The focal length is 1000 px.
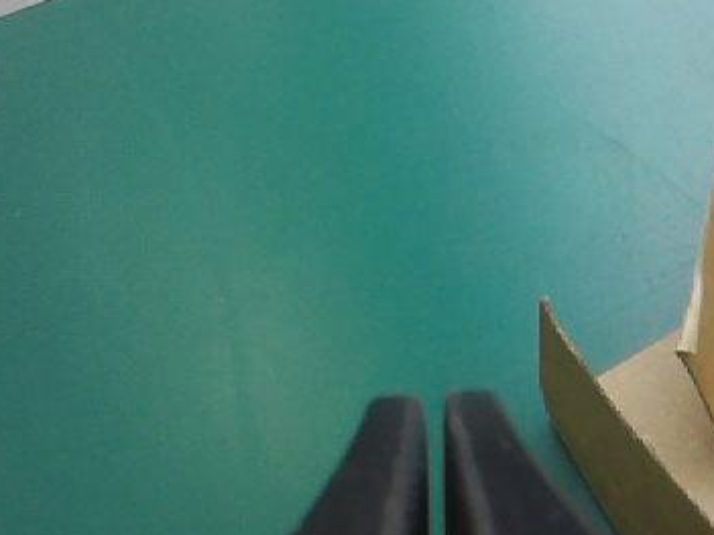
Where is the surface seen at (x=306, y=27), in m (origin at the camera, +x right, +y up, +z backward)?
(-0.031, 0.144, -0.599)

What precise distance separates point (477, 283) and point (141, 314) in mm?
183

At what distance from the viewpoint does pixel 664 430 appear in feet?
1.327

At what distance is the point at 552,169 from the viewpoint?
485 mm

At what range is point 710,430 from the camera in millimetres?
398

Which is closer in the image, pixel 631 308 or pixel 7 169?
pixel 631 308

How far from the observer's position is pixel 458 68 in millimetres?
538

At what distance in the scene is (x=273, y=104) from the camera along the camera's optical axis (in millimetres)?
578

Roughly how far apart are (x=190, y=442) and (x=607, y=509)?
0.202 metres

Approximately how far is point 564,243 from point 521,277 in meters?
0.026

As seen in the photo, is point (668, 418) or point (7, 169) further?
point (7, 169)

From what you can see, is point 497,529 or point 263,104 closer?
point 497,529

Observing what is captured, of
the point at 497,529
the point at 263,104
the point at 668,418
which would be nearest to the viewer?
the point at 497,529

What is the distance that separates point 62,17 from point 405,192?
1.044ft

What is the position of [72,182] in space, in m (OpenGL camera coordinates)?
(-0.168, 0.051, -0.608)

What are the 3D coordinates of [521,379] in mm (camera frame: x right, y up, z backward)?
(72, -49, -440)

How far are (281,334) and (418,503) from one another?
1.326 feet

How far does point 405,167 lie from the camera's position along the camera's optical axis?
0.519 meters

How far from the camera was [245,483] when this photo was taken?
46.9 cm

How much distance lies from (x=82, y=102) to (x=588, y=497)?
1.328 feet

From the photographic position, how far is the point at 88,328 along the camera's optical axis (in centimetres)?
54.8

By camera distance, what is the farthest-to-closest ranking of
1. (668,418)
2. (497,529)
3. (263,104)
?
(263,104) > (668,418) > (497,529)

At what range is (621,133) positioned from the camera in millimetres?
479
